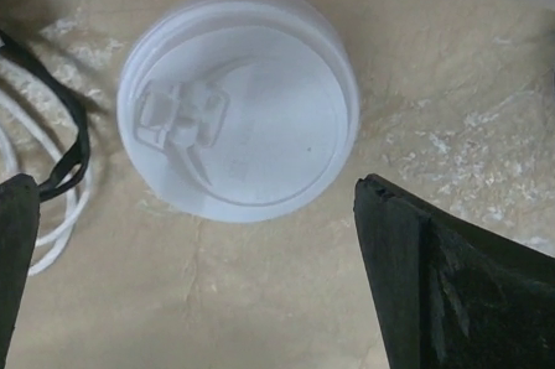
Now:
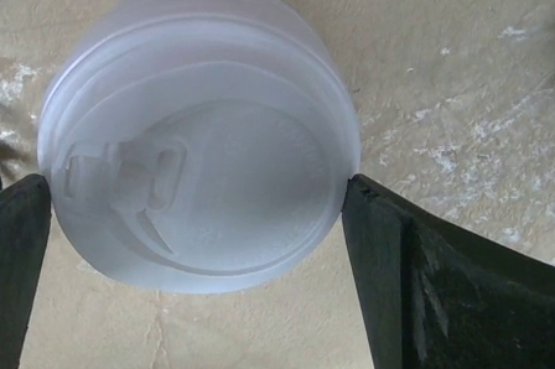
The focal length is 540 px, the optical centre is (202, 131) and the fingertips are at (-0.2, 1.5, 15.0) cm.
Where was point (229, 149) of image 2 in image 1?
[263, 101]
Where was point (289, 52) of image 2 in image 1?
[311, 31]
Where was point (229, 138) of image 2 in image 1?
[263, 92]
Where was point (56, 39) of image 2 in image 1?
[140, 21]
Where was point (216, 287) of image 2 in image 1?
[243, 214]
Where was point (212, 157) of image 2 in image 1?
[248, 104]
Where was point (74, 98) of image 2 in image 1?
[150, 54]
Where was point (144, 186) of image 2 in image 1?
[194, 125]
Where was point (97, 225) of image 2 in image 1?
[158, 154]
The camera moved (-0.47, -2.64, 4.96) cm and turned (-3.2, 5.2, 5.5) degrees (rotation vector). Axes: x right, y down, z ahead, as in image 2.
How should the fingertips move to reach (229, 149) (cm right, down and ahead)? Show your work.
Same point in image 1: (263, 101)
Lens distortion: small
Corrected for the turn = (263, 101) rotated by (3.2, -5.2, -5.5) degrees = (209, 68)
Disparity in y = 68 − 149 = -81 px
Pixels from centre = 68 − 131 = -63 px
Depth = (focal length × move down − pixels from centre × move ahead) / disparity = (540 × (-2.64) − (-63) × 4.96) / (-81) = (-1425.6 − (-312.48)) / (-81) = -1113.12 / (-81) = 13.7 cm
Right of the camera = (x − centre x) × depth / focal length = (229 − 202) × 13.7 / 540 = 0.7 cm
Down from the camera = (y − centre y) × depth / focal length = (149 − 131) × 13.7 / 540 = 0.5 cm
Offset = (right, down, depth) − fingertips = (0.7, 0.5, 13.7) − (-0.2, 1.5, 15.0) = (0.9, -1.0, -1.3) cm
Is that point where the fingertips would close? maybe
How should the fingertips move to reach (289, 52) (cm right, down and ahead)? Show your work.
Same point in image 1: (311, 31)
Lens distortion: small
Corrected for the turn = (311, 31) rotated by (3.2, -5.2, -5.5) degrees = (250, -7)
Disparity in y = -7 − 52 = -59 px
Pixels from centre = -7 − 131 = -138 px
Depth = (focal length × move down − pixels from centre × move ahead) / disparity = (540 × (-2.64) − (-138) × 4.96) / (-59) = (-1425.6 − (-684.48)) / (-59) = -741.12 / (-59) = 12.6 cm
Right of the camera = (x − centre x) × depth / focal length = (289 − 202) × 12.6 / 540 = 2.0 cm
Down from the camera = (y − centre y) × depth / focal length = (52 − 131) × 12.6 / 540 = -1.8 cm
Offset = (right, down, depth) − fingertips = (2.0, -1.8, 12.6) − (-0.2, 1.5, 15.0) = (2.2, -3.3, -2.4) cm
Is that point where the fingertips would close? no
